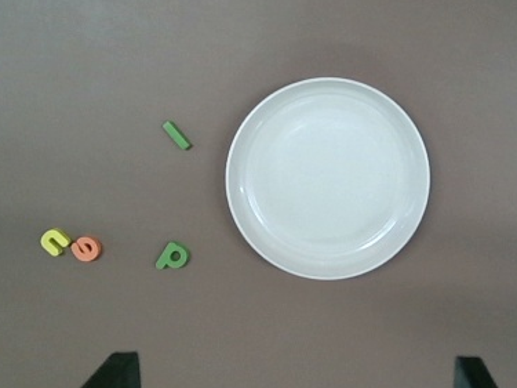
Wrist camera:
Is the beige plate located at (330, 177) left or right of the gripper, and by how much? Probably 0.7 cm to the right.
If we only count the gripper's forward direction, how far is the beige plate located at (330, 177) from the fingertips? Roughly 38.0 cm.
